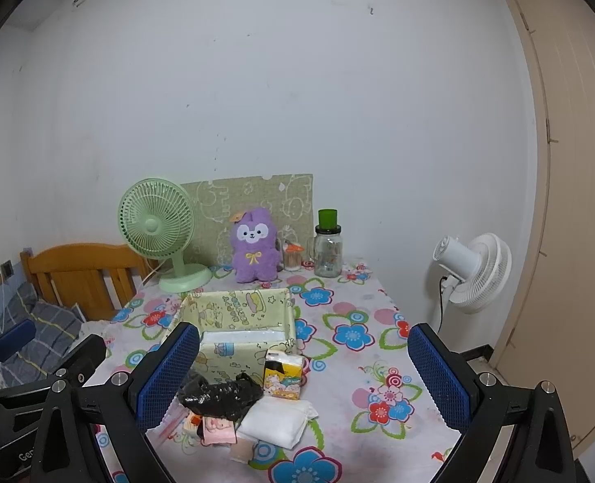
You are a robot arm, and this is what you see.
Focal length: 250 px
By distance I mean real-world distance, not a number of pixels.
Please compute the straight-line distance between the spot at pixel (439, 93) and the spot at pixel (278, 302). Around 86.1cm.
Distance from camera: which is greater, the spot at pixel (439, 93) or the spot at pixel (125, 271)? The spot at pixel (125, 271), I'd say.
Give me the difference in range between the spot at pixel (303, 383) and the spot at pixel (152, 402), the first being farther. Looks like 28.6cm.
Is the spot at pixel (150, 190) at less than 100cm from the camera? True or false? true
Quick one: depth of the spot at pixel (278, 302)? Around 45.2cm.
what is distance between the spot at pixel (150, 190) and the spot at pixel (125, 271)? About 44.8cm.
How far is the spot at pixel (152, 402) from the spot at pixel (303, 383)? Estimated: 33.6cm.
